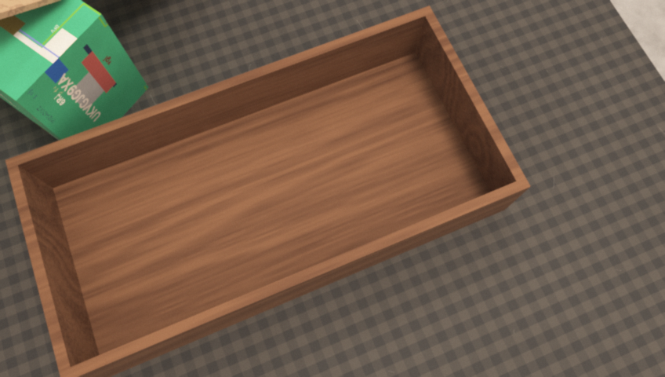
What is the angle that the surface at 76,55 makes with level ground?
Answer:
90 deg
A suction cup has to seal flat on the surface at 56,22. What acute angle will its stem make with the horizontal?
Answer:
90 deg
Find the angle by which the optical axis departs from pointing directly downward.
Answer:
18 deg
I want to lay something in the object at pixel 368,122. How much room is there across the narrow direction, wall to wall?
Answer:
120 millimetres
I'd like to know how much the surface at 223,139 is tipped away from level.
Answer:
0 deg
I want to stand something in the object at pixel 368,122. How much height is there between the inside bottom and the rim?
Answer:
42 millimetres
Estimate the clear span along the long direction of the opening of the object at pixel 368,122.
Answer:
260 millimetres
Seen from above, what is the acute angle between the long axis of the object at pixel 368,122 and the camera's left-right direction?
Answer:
23 deg
